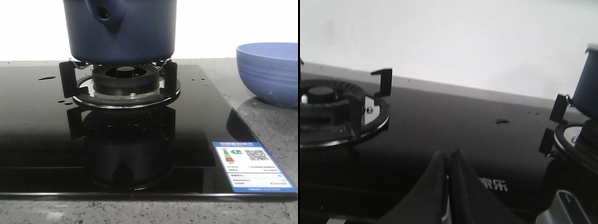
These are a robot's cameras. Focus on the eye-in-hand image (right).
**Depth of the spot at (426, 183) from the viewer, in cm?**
8.3 centimetres

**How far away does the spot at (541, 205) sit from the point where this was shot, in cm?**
22.5 centimetres

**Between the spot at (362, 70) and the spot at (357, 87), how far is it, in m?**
0.229 metres

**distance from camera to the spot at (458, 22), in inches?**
20.5 inches

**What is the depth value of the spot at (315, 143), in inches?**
10.1 inches

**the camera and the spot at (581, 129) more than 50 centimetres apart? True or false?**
false

